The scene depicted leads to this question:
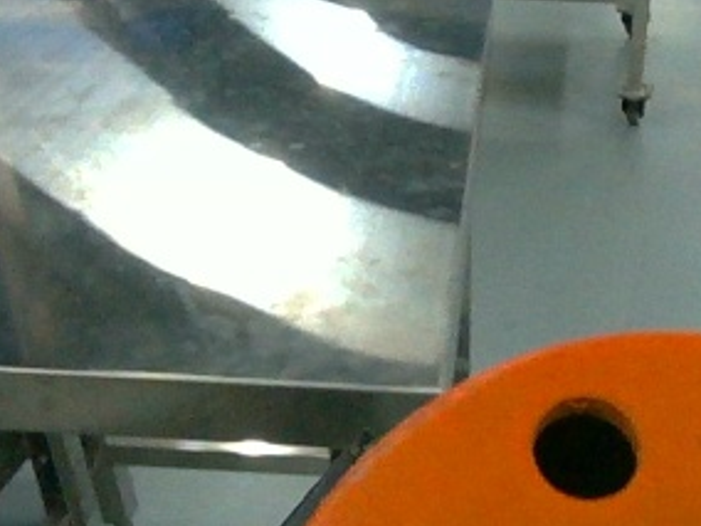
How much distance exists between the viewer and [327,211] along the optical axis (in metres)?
0.614

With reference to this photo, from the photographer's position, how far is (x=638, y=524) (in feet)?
0.238

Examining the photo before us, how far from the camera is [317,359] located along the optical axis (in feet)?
1.582

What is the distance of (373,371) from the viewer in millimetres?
472

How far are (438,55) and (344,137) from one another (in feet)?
0.609

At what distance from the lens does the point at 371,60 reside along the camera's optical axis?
33.43 inches

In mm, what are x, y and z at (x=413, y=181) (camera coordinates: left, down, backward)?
(-42, -53, -644)

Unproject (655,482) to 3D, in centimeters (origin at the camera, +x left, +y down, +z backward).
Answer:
(-2.3, 1.7, -7.4)

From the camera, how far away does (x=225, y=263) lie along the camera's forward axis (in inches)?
22.25

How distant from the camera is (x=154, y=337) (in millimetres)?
505

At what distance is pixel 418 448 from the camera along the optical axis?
0.076 m

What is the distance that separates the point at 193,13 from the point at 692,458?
3.124 ft

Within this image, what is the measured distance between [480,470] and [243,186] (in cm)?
57.8

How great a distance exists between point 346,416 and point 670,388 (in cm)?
39.5

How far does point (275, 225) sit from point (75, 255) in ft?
0.371

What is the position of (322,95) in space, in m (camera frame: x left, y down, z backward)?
(0.021, -0.131, -0.782)

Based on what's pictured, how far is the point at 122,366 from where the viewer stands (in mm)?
485
